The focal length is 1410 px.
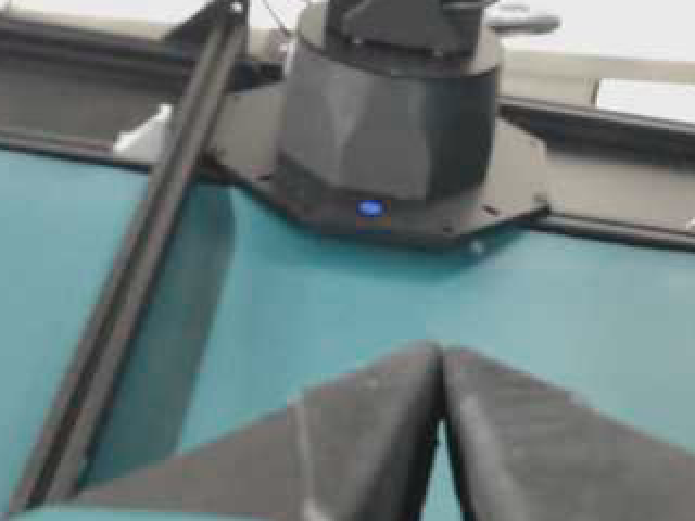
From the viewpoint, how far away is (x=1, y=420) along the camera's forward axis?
1.977 ft

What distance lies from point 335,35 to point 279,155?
8.3 centimetres

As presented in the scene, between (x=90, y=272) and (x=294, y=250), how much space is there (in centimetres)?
11.2

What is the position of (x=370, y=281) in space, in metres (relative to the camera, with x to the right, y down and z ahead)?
(0.012, 0.011, 0.750)

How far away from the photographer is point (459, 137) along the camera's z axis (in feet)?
2.669

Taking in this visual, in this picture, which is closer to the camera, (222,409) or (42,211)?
(222,409)

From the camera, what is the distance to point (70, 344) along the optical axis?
656 mm

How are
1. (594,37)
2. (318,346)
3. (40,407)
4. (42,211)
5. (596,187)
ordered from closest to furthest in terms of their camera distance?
1. (40,407)
2. (318,346)
3. (42,211)
4. (596,187)
5. (594,37)

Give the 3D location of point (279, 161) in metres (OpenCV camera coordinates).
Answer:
(-0.040, -0.058, 0.840)

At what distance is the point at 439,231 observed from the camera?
792 mm

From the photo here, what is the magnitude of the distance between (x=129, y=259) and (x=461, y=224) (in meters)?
0.212

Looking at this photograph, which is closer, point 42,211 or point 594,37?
point 42,211

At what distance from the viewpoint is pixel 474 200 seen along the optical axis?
831 mm

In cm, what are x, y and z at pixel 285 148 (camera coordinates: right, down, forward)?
(-3.6, -6.6, 84.8)

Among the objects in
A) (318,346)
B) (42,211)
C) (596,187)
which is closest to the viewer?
(318,346)

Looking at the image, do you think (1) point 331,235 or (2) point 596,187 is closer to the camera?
(1) point 331,235

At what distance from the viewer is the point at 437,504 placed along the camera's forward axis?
0.596 meters

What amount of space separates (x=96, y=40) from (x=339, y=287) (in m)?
0.326

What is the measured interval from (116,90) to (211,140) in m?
0.125

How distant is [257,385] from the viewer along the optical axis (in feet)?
2.147

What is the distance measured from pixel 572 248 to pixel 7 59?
40.3 centimetres

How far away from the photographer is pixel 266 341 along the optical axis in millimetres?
686

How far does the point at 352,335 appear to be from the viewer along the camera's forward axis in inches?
27.69
